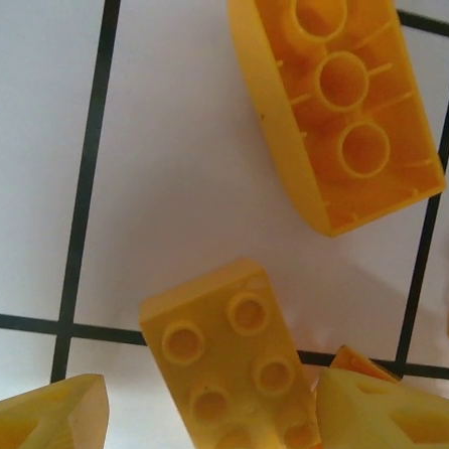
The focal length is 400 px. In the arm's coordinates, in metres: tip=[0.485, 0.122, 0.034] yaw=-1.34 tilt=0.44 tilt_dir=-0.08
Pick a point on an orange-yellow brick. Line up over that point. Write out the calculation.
Orange-yellow brick: at (228, 378)
Going straight down, the gripper lands at: (210, 392)
Error right in the picture: about 0.004 m
Error up in the picture: about 0.003 m
Picture right, in the arm's axes = (cos(yaw), sin(yaw)) = (cos(-1.34), sin(-1.34)) = (0.229, -0.973)
Picture up, in the arm's axes = (-sin(yaw), cos(yaw)) = (0.973, 0.229)
Move = error right * picture right + error up * picture up = 0.004 * (0.229, -0.973) + 0.003 * (0.973, 0.229) = (0.004, -0.003) m
Goal = tip + move = (0.485, 0.122) + (0.004, -0.003) = (0.489, 0.119) m
Distance to move = sqrt(0.004^2 + (-0.003)^2) = 0.005 m
Lined up already (within 0.02 m)? 0.005 < 0.02, so yes
